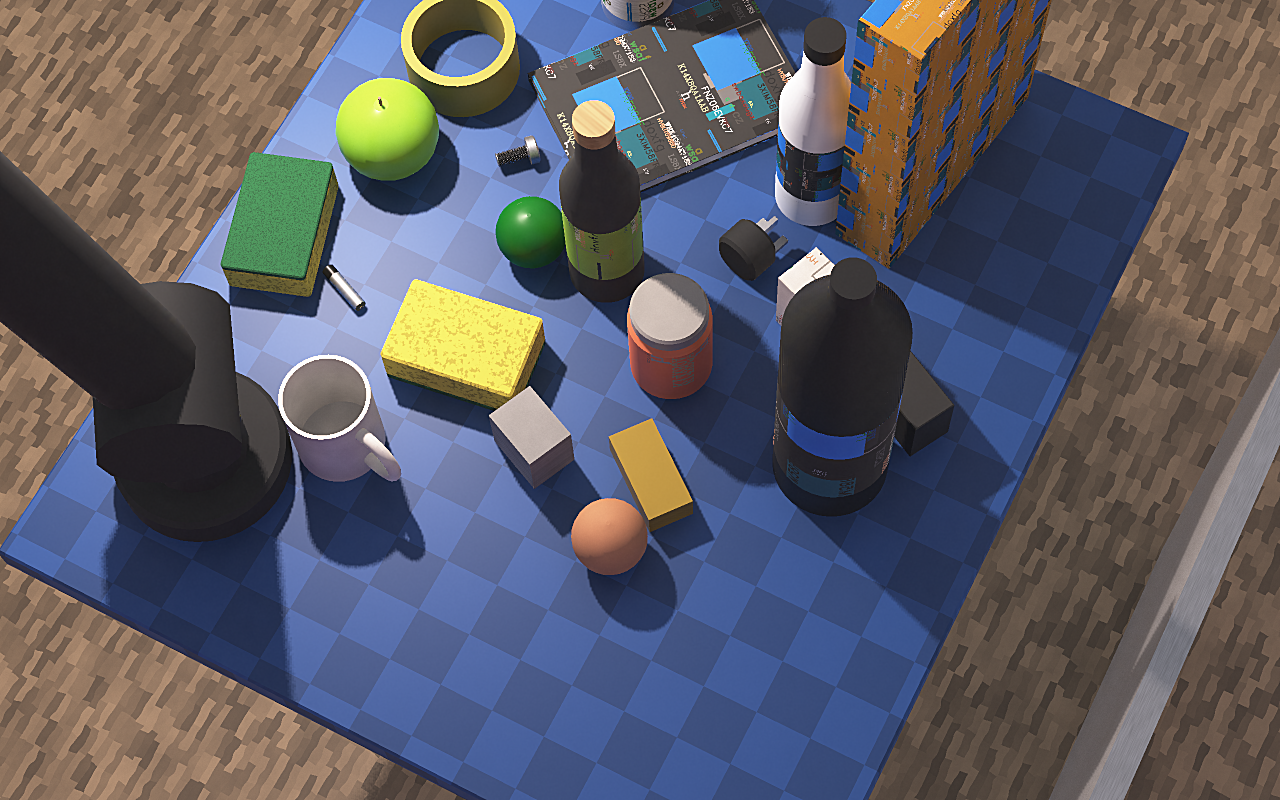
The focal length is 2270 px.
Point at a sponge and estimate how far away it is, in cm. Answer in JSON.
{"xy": [280, 224], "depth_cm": 178.8}
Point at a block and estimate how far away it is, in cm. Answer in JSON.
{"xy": [532, 437], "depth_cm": 169.3}
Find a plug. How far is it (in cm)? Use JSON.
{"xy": [750, 247], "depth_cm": 175.9}
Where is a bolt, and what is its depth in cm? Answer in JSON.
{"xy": [520, 153], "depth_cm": 183.2}
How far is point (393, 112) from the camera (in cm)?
178.1
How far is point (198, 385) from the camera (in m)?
1.566
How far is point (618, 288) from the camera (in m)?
1.773
